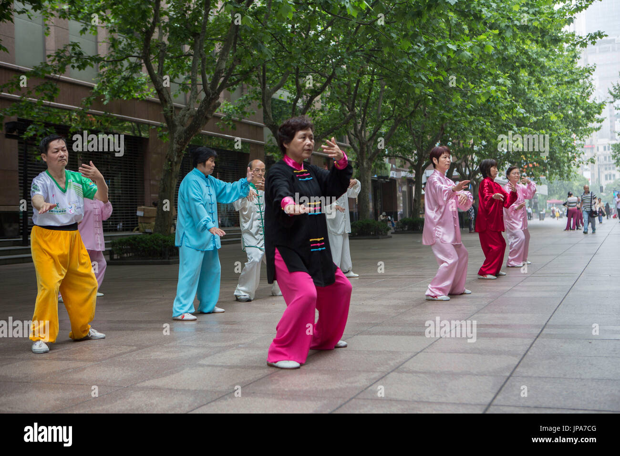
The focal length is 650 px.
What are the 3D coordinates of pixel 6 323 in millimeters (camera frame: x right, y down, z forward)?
(-3331, 1051, 7152)

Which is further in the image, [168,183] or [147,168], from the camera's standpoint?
[147,168]

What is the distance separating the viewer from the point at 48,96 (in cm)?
1591

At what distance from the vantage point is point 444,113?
53.4 feet

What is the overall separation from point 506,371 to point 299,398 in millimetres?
1401

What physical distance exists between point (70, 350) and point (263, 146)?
2690cm

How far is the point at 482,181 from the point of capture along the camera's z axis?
10305mm

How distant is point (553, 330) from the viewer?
5.61m

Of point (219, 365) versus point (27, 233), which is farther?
point (27, 233)

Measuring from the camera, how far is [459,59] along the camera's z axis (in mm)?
16406

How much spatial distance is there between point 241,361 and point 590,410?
2494 mm

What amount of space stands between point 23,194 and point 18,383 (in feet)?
50.8

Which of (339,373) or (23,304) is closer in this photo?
(339,373)

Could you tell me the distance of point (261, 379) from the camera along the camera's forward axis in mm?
4293

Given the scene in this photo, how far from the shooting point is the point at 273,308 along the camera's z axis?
7.84 meters

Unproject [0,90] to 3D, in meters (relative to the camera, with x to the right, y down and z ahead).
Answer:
(-7.27, -3.23, 15.30)

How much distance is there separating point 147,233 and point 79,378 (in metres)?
15.2

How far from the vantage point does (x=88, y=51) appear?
72.3ft

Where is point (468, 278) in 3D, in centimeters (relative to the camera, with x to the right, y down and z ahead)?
(255, 81, 1048)

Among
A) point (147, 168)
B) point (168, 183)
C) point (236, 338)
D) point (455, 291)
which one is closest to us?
point (236, 338)

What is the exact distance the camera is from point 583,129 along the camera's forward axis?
39.3 m
